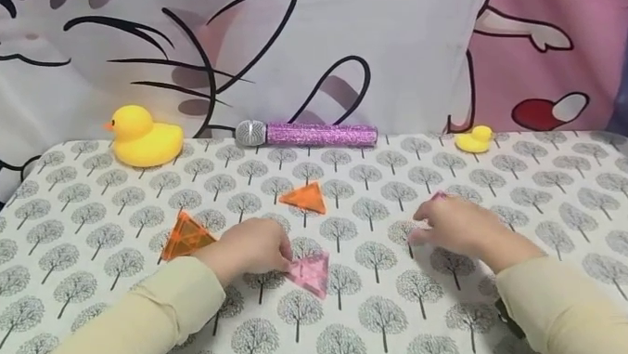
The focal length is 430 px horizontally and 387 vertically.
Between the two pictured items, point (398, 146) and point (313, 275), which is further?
point (398, 146)

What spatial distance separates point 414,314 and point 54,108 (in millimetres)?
655

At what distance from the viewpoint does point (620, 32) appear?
2.291ft

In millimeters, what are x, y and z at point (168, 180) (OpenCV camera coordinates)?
(-230, 7, 660)

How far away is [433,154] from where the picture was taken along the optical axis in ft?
2.47

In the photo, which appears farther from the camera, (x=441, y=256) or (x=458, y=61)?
(x=458, y=61)

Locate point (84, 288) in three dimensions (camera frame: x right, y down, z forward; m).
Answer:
(-0.273, 0.148, 0.486)

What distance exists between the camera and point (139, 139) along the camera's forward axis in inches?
26.79

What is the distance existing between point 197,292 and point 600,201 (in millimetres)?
579

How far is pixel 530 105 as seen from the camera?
0.79m

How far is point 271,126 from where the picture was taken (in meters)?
0.73

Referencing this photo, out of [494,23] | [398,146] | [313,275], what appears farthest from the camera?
[398,146]

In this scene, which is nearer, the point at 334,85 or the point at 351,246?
the point at 351,246

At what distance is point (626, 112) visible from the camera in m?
0.76

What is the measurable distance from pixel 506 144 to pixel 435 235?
354 mm

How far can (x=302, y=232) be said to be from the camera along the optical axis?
584mm

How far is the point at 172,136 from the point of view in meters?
0.70

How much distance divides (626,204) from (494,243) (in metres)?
0.33

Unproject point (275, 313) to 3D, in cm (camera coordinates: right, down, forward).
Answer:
(-4.3, 16.5, 48.1)

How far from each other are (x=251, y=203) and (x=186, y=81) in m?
0.26

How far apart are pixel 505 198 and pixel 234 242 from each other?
16.36 inches

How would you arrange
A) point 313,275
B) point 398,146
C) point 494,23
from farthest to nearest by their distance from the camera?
point 398,146
point 494,23
point 313,275

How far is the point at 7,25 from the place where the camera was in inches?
22.48
